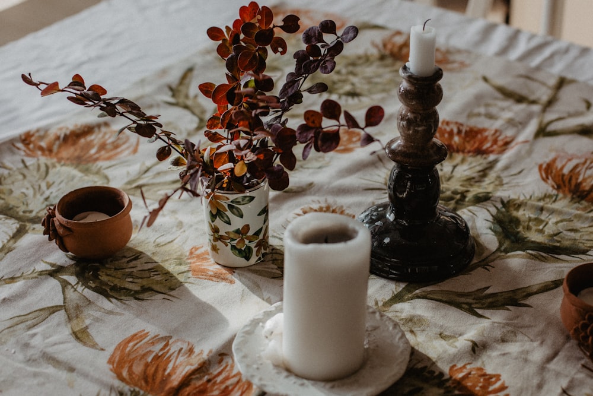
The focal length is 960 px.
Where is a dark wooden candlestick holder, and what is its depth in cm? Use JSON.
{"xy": [416, 196], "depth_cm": 96.0}
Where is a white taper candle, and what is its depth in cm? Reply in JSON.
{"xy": [422, 50], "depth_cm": 90.2}
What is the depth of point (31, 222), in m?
1.05
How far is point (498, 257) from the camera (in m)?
0.99
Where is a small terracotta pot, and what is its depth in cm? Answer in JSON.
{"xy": [91, 231], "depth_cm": 95.7}
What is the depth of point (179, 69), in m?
1.36
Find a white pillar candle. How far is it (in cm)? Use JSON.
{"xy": [325, 295], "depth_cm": 79.0}
